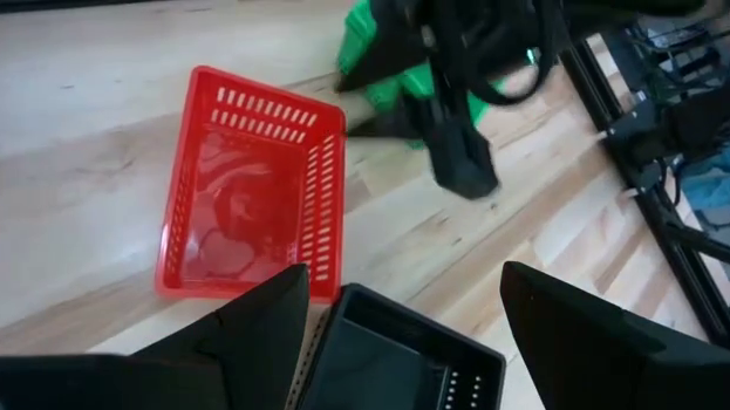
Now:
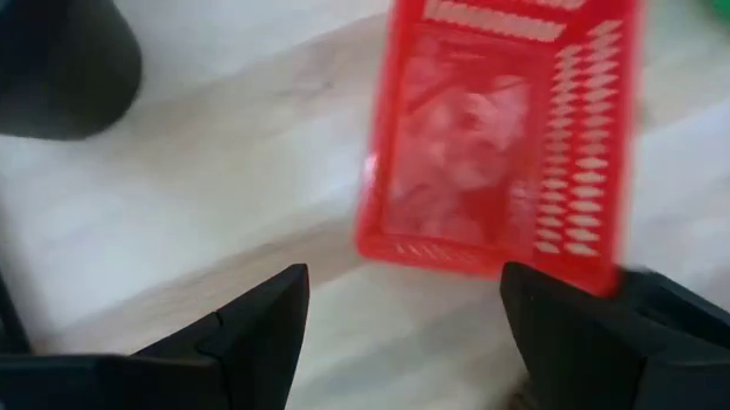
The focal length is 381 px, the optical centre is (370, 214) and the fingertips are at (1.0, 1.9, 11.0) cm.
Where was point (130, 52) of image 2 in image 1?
out of view
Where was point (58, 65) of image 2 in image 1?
out of view
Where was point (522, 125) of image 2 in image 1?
[288, 199]
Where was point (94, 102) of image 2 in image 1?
out of view
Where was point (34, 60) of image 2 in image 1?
out of view
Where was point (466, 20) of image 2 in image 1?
[242, 125]
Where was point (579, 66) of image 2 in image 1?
[316, 160]
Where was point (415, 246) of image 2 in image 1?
[209, 289]
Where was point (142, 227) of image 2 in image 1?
out of view
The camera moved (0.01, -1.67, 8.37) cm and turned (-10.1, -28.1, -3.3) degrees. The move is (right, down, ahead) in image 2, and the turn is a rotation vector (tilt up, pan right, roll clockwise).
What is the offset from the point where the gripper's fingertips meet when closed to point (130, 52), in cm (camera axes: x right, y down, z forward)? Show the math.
Same point in image 1: out of view, so can't triangulate
Depth by eye ≈ 19.6 cm
Right of the camera ≈ -12.5 cm
Down from the camera ≈ -8.5 cm
Offset = (right, down, depth) - fingertips = (-12.5, -8.5, 19.6) - (1.0, 1.9, 11.0) = (-13.5, -10.4, 8.6) cm
Between the fingers? no
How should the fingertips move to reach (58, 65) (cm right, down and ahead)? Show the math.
Same point in image 1: out of view, so can't triangulate
Depth by eye ≈ 14.8 cm
Right of the camera ≈ -12.3 cm
Down from the camera ≈ -5.9 cm
Offset = (right, down, depth) - fingertips = (-12.3, -5.9, 14.8) - (1.0, 1.9, 11.0) = (-13.3, -7.8, 3.8) cm
Between the fingers? no
